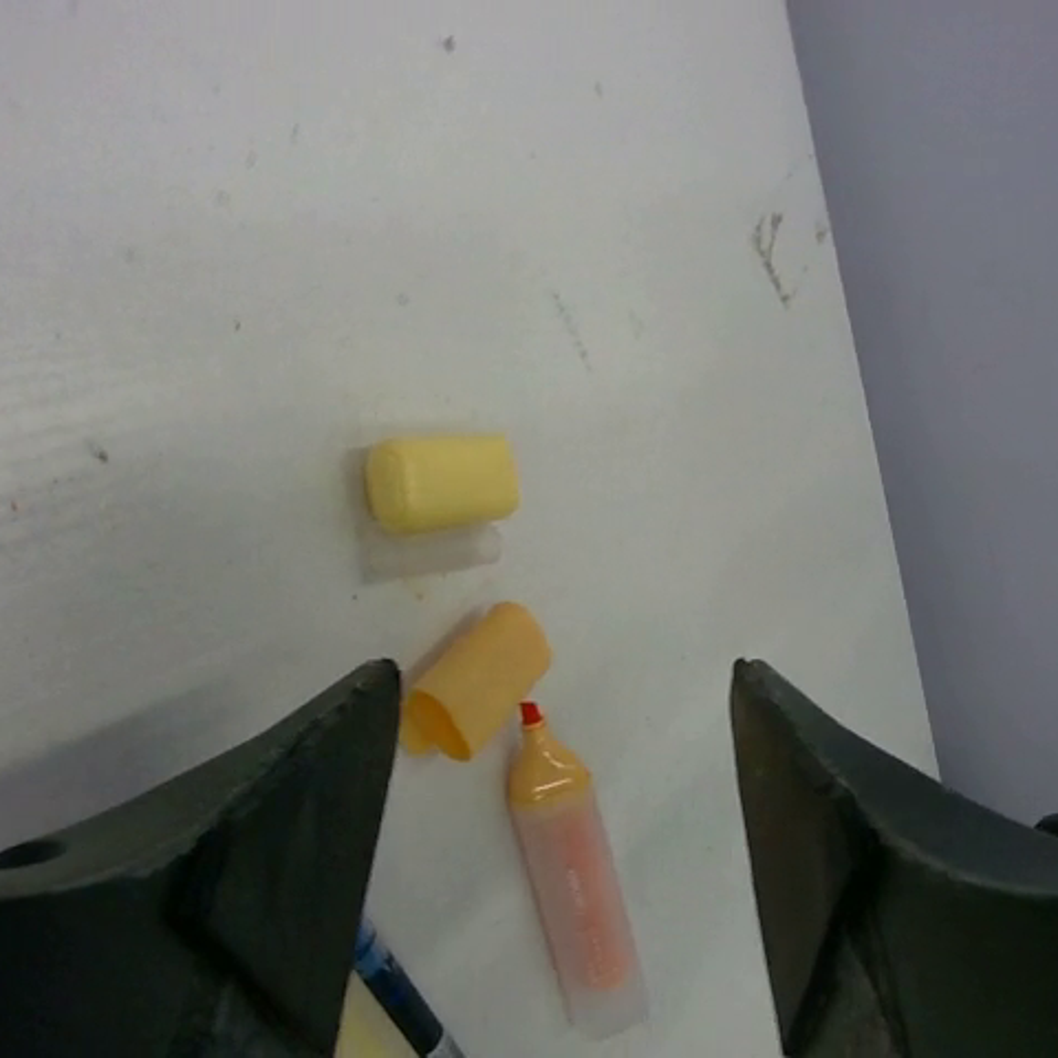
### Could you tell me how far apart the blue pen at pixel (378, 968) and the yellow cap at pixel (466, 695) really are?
0.064 meters

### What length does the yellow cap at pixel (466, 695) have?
0.042 meters

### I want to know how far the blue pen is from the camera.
0.195 meters

